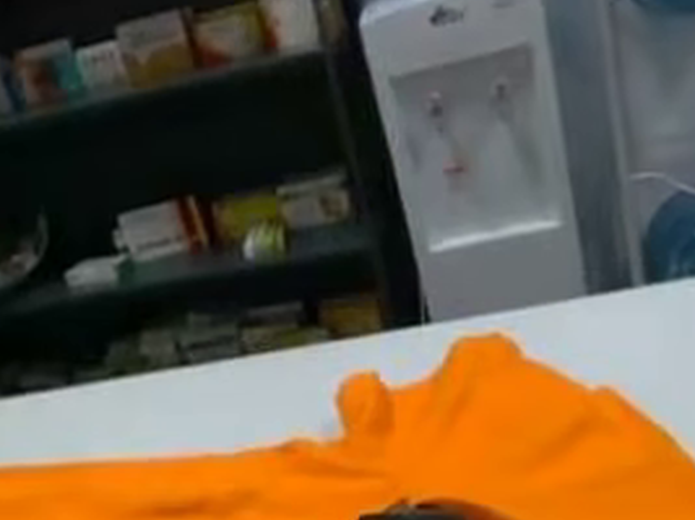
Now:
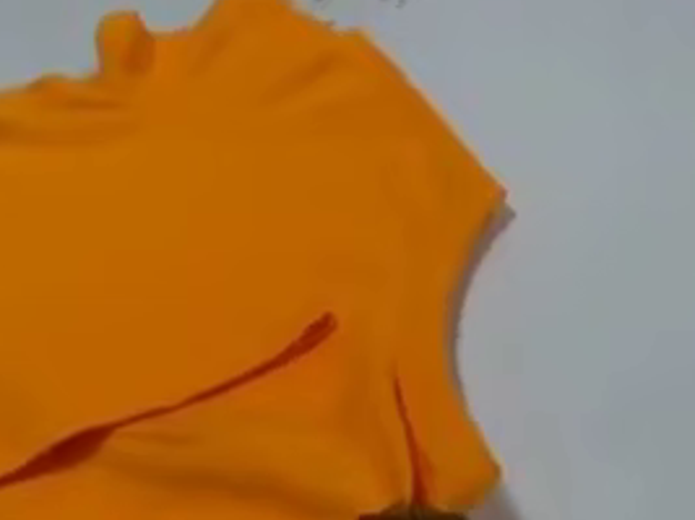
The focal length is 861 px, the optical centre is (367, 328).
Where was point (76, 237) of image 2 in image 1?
out of view
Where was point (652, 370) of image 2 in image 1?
out of view
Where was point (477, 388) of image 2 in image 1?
out of view
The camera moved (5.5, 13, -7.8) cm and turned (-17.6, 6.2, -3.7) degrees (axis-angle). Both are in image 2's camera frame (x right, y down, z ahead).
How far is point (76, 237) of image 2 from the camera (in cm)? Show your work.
Match in image 1: out of view, so can't triangulate
Depth by eye ≈ 38.1 cm
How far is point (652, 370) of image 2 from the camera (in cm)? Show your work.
Match in image 1: out of view, so can't triangulate
Depth by eye ≈ 29.1 cm
